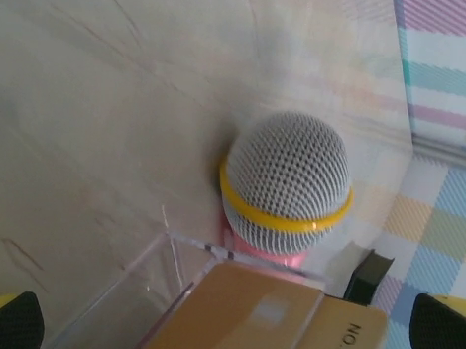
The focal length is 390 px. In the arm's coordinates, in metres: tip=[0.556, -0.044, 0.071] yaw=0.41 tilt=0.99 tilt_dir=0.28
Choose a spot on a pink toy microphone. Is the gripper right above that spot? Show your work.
Pink toy microphone: at (284, 172)
Where the gripper would land: (87, 238)
Gap right in the image: about 0.056 m
Gap up in the image: about 0.005 m
Image right, in the arm's axes = (cos(yaw), sin(yaw)) = (cos(0.41), sin(0.41)) = (0.917, 0.399)
Image up, in the arm's axes = (-sin(yaw), cos(yaw)) = (-0.399, 0.917)
Move = gap right * image right + gap up * image up = 0.056 * (0.917, 0.399) + 0.005 * (-0.399, 0.917) = (0.049, 0.027) m
Goal = tip + move = (0.556, -0.044) + (0.049, 0.027) = (0.605, -0.017) m
Distance to move = sqrt(0.049^2 + 0.027^2) = 0.056 m
Lined up (within 0.02 m)? 0.056 >= 0.02, so no
